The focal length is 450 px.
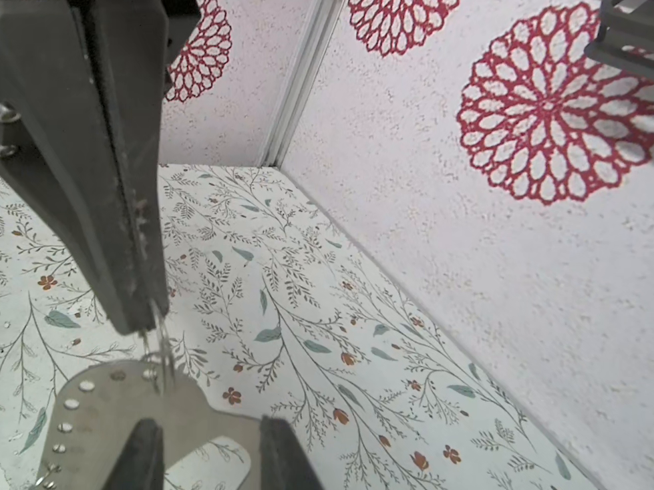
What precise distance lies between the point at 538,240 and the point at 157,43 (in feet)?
1.88

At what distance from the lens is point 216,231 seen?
596 mm

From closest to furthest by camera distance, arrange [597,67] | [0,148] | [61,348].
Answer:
[0,148], [61,348], [597,67]

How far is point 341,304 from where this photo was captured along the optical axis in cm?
59.0

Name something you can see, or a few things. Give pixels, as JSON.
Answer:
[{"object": "keyring", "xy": [93, 427]}]

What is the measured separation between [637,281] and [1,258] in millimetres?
643

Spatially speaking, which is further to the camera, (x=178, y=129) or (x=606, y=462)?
(x=178, y=129)

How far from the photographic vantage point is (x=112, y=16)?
0.10m

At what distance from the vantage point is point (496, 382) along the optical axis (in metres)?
0.61

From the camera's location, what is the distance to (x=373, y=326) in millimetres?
583

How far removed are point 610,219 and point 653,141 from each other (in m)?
0.08

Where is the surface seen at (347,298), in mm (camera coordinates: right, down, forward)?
(18, 61, 607)

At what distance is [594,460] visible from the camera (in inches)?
23.03

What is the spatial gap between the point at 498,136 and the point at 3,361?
0.59 metres

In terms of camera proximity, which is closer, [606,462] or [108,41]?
[108,41]

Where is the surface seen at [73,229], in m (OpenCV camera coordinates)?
(-0.073, -0.004, 0.117)

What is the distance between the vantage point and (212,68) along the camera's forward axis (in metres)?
0.71

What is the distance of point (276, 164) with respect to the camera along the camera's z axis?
0.90 metres
